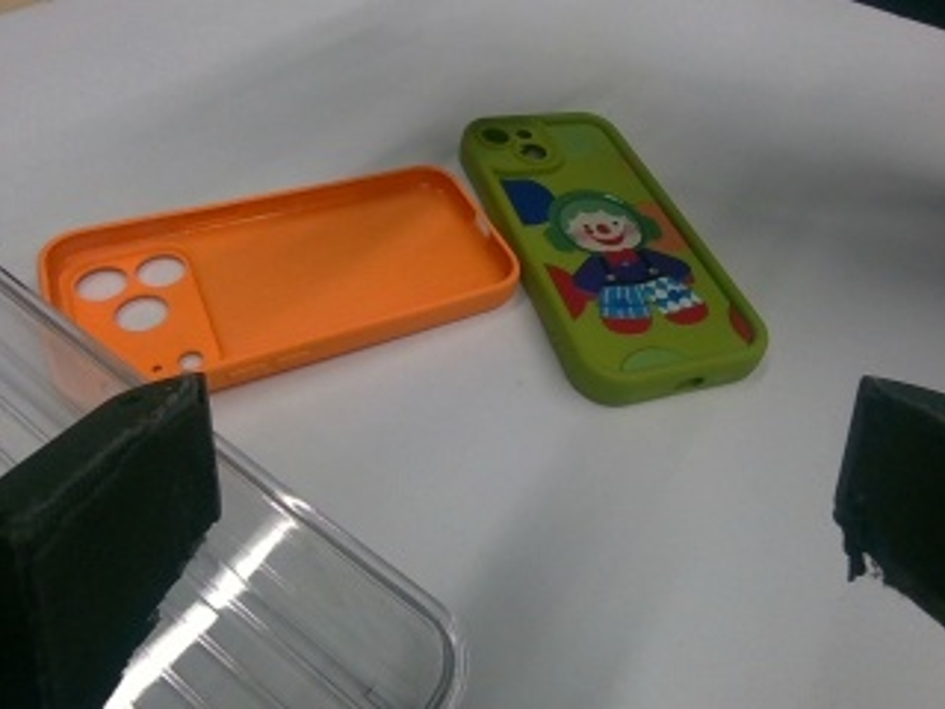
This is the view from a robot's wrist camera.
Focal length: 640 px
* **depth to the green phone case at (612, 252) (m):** 0.247
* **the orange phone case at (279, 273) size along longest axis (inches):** 6.0
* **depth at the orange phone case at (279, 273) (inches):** 9.2
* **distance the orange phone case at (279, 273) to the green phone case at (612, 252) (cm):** 12.5
